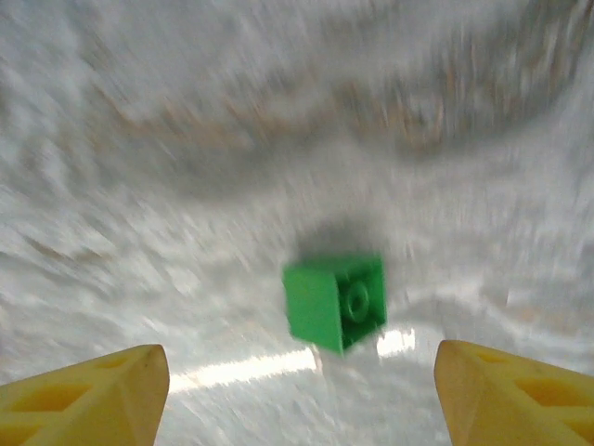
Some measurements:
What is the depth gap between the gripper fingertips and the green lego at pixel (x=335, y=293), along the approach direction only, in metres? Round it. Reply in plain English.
Depth-wise, along the approach, the green lego at pixel (x=335, y=293) lies in front of the fingers by 0.04 m.

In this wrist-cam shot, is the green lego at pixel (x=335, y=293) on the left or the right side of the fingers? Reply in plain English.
The side of the gripper that the green lego at pixel (x=335, y=293) is on is the right.

